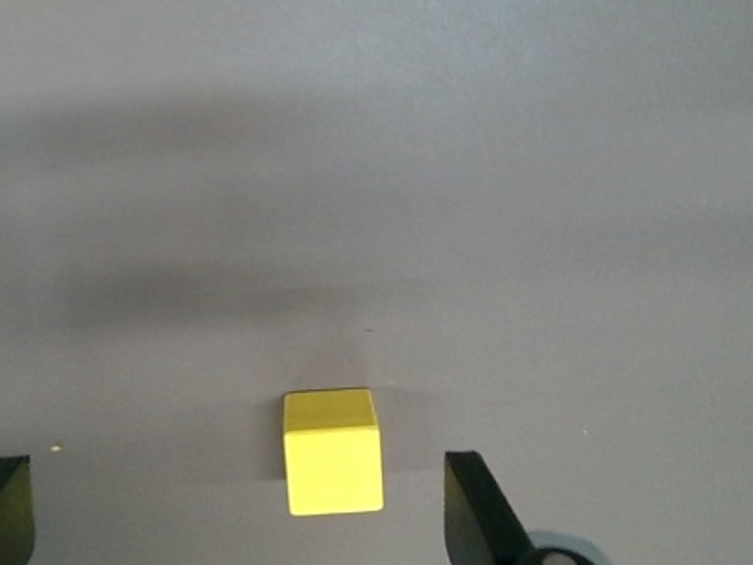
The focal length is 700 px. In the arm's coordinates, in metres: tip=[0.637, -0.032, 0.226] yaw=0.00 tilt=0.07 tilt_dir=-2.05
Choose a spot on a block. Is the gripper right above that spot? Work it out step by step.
Block: pixel (335, 451)
Where the gripper would land: (275, 241)
Gap right in the image ≈ 0.031 m
Gap up in the image ≈ -0.102 m
Image right, in the arm's axes = (cos(yaw), sin(yaw)) = (cos(0.00), sin(0.00)) = (1.000, 0.000)
Image up, in the arm's axes = (-sin(yaw), cos(yaw)) = (0.000, 1.000)
Move = gap right × image right + gap up × image up = 0.031 × (1.000, 0.000) + (-0.102) × (0.000, 1.000) = (0.031, -0.102) m
New position = tip + move = (0.637, -0.032) + (0.031, -0.102) = (0.668, -0.134) m
Length of the move = √(0.031² + (-0.102)²) = 0.107 m
Lined up (within 0.02 m)? 0.107 ≥ 0.02, so no
